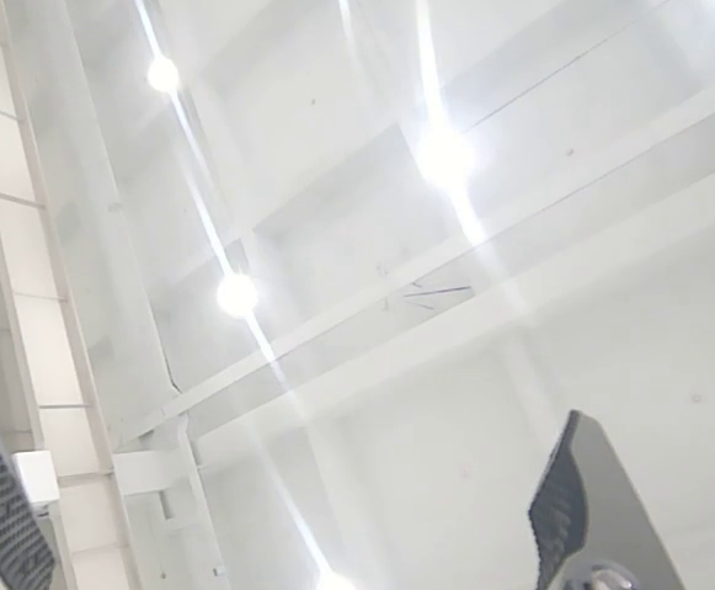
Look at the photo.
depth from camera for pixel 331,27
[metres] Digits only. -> 4.94
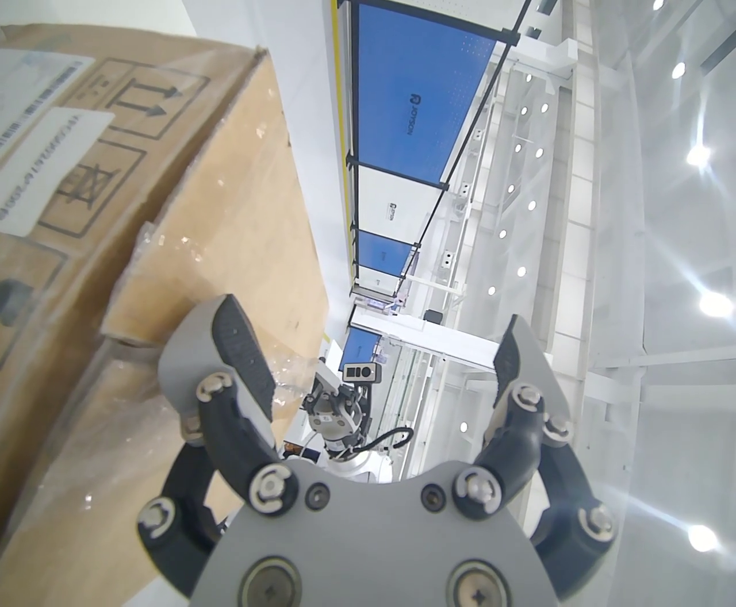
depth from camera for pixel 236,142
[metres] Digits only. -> 0.10
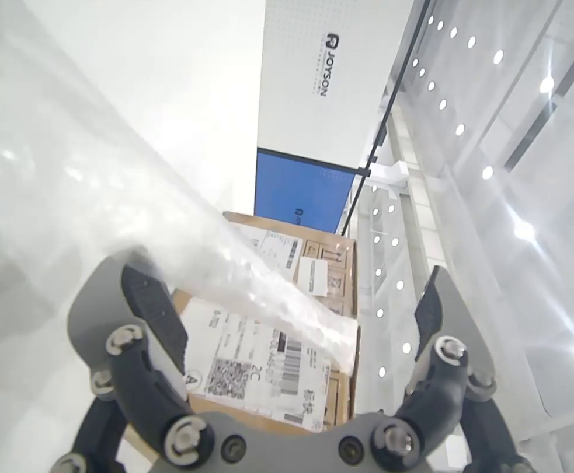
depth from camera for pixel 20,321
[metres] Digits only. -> 0.11
